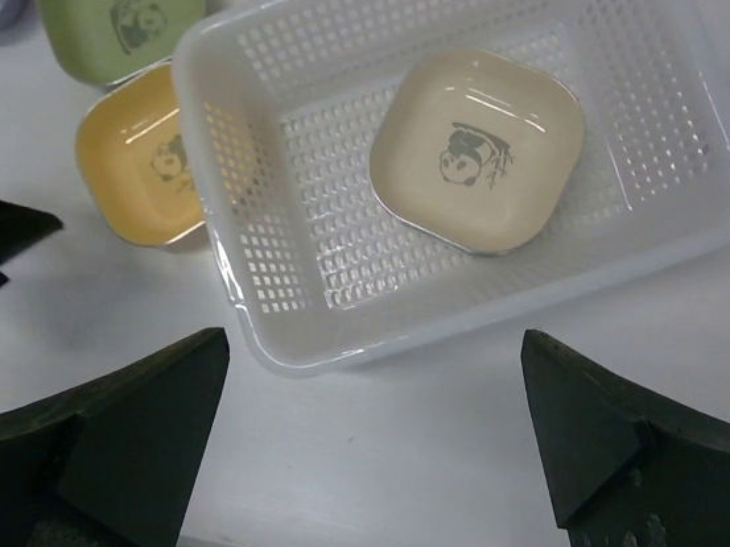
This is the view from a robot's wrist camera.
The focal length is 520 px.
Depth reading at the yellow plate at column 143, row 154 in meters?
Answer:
0.480m.
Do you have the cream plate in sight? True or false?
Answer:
True.
